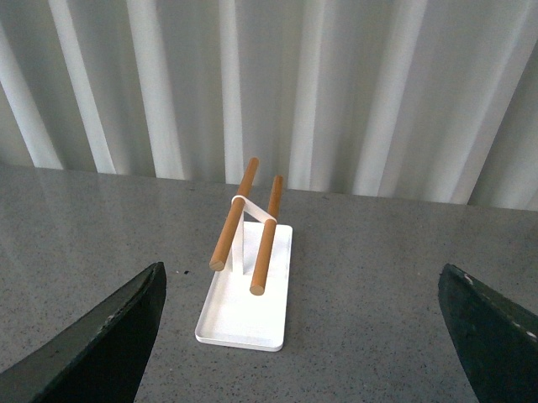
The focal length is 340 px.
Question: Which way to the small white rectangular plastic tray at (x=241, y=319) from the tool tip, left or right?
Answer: left

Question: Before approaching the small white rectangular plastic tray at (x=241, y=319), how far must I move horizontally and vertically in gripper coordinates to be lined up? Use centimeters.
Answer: left: 4.4 cm, then down: 27.5 cm

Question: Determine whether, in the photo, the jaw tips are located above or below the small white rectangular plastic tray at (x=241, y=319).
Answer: above

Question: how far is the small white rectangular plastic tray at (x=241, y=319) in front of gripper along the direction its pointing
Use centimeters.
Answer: 22.6 cm

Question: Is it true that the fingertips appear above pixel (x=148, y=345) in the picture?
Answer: yes

